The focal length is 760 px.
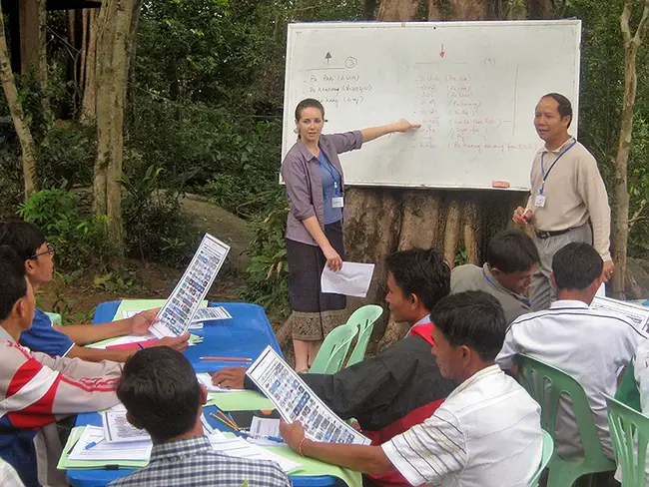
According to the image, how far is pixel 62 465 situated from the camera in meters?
2.05

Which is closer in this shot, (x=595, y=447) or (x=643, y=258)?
(x=595, y=447)

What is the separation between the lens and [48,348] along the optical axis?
2951 mm

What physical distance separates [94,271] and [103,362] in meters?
4.42

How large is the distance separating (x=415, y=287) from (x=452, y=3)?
307 cm

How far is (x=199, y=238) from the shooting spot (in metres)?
8.18

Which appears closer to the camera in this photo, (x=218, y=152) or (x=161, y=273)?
(x=161, y=273)

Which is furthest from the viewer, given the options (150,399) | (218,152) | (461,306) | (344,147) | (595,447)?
(218,152)

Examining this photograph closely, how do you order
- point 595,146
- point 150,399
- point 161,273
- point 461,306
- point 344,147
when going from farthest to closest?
point 161,273
point 595,146
point 344,147
point 461,306
point 150,399

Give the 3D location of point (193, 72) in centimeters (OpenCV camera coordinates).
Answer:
(-250, -326, 1441)

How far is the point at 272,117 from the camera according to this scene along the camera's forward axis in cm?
1034

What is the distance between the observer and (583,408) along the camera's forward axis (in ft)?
8.58

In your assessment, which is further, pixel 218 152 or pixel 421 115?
pixel 218 152

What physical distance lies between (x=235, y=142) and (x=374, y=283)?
4.39 m

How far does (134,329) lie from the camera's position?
3262 mm

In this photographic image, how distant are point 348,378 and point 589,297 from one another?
112 cm

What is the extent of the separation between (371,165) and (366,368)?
285cm

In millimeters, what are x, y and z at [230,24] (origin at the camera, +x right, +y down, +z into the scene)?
(-1819, -4224, 14609)

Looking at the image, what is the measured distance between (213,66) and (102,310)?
11377 millimetres

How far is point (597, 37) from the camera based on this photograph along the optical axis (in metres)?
6.18

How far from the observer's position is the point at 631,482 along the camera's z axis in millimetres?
2371

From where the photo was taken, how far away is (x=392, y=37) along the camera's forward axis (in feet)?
16.1

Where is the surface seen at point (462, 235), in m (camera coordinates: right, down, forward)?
(0.94, -0.06, 5.16)
